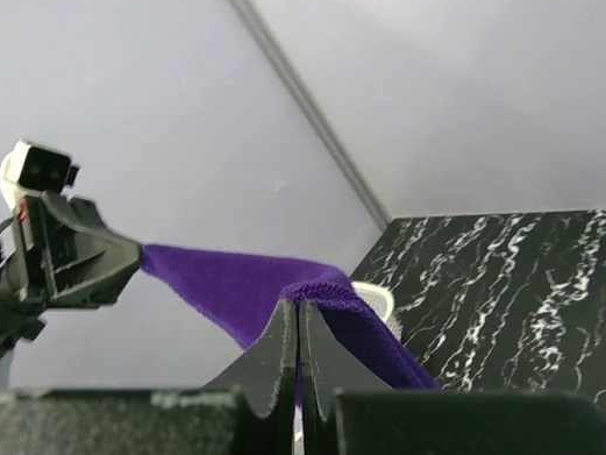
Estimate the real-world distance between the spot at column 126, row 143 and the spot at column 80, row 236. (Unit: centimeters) 54.3 centimeters
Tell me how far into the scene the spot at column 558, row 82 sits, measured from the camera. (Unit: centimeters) 70.4 centimeters
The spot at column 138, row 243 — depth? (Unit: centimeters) 34.7 centimeters
